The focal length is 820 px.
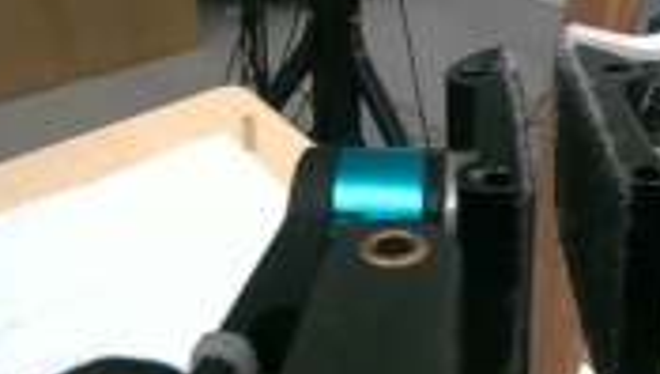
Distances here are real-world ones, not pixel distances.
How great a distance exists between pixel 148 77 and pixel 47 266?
1.525 meters

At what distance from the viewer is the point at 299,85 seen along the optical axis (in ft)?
5.703

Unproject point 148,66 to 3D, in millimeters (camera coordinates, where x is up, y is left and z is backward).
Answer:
(319, 463, -2205)

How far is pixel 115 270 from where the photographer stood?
2.245ft

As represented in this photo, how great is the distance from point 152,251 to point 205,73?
1518 millimetres

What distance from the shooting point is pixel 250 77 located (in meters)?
1.622

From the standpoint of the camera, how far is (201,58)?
222.2cm

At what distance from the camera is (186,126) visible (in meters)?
0.855

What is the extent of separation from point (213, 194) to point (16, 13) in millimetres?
1454

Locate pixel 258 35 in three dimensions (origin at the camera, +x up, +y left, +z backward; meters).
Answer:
(0.269, 0.124, -1.468)

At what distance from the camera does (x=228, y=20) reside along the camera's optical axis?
7.862 ft

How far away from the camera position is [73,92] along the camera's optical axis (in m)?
2.111

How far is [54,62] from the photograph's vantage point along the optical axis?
2.110 metres

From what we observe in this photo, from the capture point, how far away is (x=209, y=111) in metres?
0.875

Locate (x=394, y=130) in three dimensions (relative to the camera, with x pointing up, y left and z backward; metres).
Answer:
(0.117, -0.134, -1.681)
